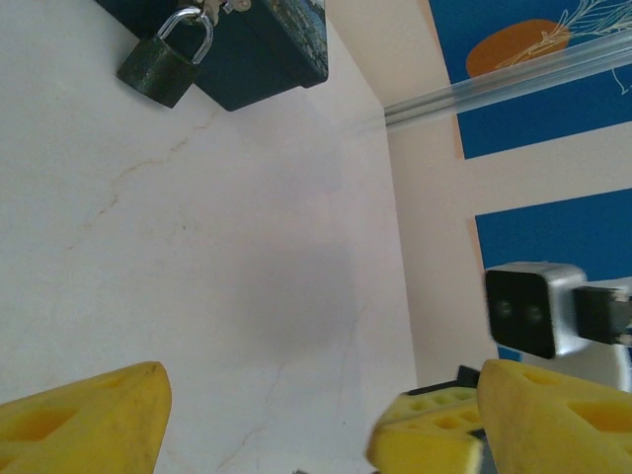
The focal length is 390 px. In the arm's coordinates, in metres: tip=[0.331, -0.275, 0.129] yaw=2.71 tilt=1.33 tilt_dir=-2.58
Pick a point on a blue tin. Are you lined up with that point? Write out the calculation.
Blue tin: at (263, 44)
Spot straight below the gripper: (39, 396)
Error right in the image ≈ 0.023 m
Error up in the image ≈ 0.178 m
Image right, in the arm's axes = (cos(yaw), sin(yaw)) = (cos(2.71), sin(2.71)) = (-0.908, 0.418)
Image up, in the arm's axes = (-sin(yaw), cos(yaw)) = (-0.418, -0.908)
Move = error right × image right + error up × image up = 0.023 × (-0.908, 0.418) + 0.178 × (-0.418, -0.908) = (-0.095, -0.152) m
Target = tip + move = (0.331, -0.275) + (-0.095, -0.152) = (0.236, -0.427) m
Distance to move = √((-0.095)² + (-0.152)²) = 0.179 m
Lined up (within 0.02 m)? 0.179 ≥ 0.02, so no
